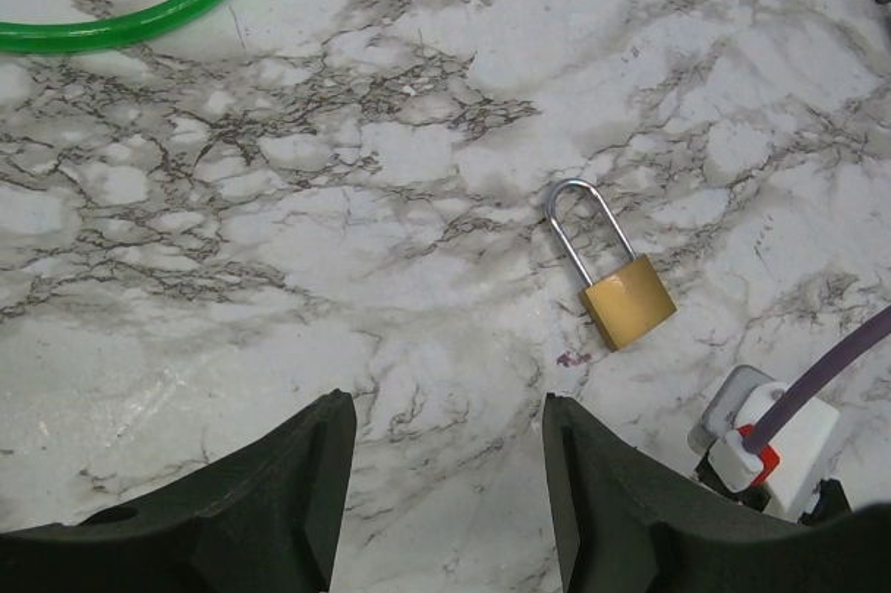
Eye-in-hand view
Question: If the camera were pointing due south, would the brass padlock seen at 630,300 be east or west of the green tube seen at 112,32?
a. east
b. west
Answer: b

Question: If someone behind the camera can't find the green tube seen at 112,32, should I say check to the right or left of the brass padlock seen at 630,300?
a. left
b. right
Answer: a

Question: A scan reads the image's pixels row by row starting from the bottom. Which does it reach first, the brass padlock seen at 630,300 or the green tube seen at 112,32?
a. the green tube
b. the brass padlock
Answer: b

